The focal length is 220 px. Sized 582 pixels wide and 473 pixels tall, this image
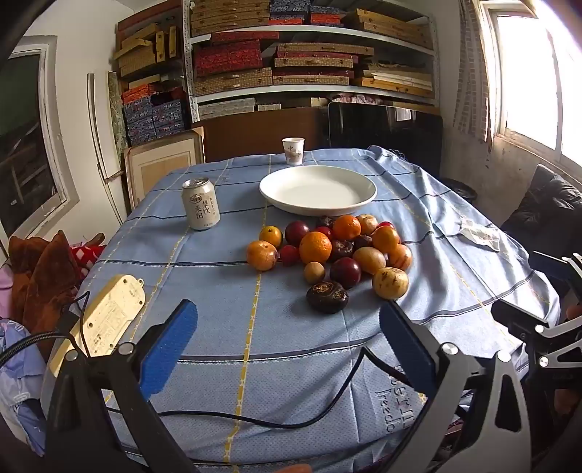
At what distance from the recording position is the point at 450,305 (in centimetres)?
21.5

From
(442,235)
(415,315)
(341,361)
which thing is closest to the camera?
(341,361)

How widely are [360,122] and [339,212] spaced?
124.3 centimetres

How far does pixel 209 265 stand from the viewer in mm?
328

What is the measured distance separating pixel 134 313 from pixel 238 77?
4.880 feet

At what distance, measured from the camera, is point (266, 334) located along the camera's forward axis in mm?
218

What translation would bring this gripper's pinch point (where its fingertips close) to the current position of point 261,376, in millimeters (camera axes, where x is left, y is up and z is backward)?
(23, -87, -42)

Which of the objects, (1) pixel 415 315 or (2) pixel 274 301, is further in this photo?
(2) pixel 274 301

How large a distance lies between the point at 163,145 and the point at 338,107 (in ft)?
4.00

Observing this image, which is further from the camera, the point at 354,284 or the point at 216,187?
the point at 216,187

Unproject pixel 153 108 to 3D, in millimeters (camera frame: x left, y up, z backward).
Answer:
(1001, 981, -1232)

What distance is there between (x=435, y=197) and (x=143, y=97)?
1.89m

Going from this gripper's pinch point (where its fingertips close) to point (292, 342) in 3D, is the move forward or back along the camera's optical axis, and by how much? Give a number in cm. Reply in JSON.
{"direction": "forward", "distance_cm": 7.5}

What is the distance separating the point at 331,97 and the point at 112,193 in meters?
1.74

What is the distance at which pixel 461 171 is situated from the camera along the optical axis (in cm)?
129.1

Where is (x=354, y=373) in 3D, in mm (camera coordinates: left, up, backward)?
(-57, -116, -164)

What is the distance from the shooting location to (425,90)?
1.21 m

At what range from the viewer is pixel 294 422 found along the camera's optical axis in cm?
13.0

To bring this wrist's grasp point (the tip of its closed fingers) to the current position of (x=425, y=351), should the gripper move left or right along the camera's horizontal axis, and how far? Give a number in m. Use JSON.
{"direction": "right", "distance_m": 0.049}

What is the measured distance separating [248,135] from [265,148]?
154mm

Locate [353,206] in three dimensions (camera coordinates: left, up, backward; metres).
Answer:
(-0.114, 0.059, -0.379)

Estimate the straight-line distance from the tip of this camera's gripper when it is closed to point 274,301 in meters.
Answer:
0.14

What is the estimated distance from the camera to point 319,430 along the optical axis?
4.82 inches

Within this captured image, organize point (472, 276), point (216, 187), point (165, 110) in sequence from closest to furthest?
point (472, 276) → point (216, 187) → point (165, 110)

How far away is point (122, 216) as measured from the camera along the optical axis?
1358 millimetres

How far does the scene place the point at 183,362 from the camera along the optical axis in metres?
0.18
